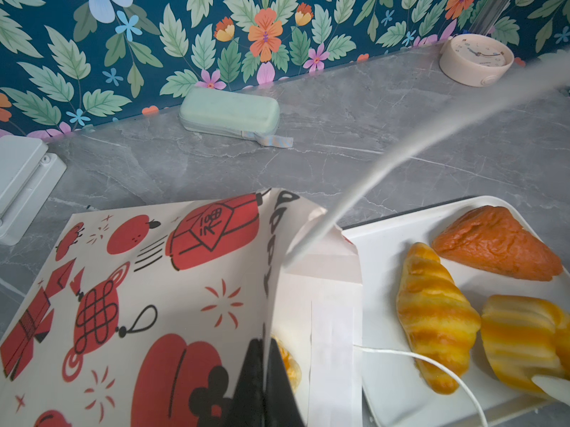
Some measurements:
1. Please compute the straight-line distance between point <424, 351> and point <60, 28>. [meters]
0.620 metres
2. Distance of point <60, 28> from the lens in meters?
0.326 metres
3. I need to know: is point <424, 199> over 0.83 metres from the camera? Write 1 for yes and 0 for no.
0
